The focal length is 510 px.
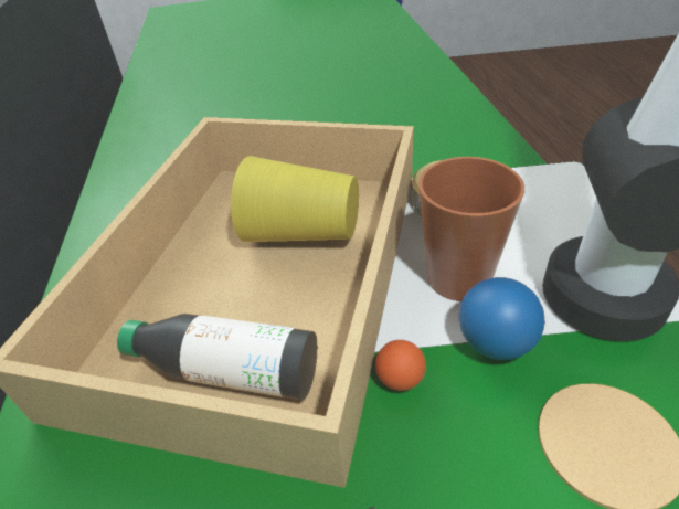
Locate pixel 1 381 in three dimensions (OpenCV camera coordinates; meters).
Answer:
(-0.246, 0.092, 0.367)

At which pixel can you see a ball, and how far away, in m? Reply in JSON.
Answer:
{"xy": [501, 318], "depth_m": 0.382}

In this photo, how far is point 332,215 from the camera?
0.485 m

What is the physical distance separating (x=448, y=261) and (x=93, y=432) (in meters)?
0.318

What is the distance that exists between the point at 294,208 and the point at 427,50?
59.8cm

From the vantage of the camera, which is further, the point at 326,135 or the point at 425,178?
the point at 326,135

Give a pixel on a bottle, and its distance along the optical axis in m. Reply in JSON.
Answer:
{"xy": [226, 352], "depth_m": 0.384}

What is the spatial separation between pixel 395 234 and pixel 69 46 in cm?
91.2

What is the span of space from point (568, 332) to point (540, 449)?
0.384 ft

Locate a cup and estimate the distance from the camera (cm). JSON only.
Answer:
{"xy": [292, 202], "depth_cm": 48.7}

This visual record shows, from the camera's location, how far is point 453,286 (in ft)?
1.511

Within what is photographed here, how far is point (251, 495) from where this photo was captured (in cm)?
35.5

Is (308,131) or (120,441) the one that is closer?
(120,441)

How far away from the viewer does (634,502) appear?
1.086ft

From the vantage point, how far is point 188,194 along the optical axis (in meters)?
0.593

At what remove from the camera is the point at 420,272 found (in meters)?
0.507

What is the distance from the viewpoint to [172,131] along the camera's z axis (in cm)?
76.9

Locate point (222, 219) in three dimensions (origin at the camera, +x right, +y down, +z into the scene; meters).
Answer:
(-0.137, -0.041, 0.590)

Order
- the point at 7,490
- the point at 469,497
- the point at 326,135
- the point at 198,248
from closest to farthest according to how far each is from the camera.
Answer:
the point at 469,497 < the point at 7,490 < the point at 198,248 < the point at 326,135

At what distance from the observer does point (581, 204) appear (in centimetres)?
56.8
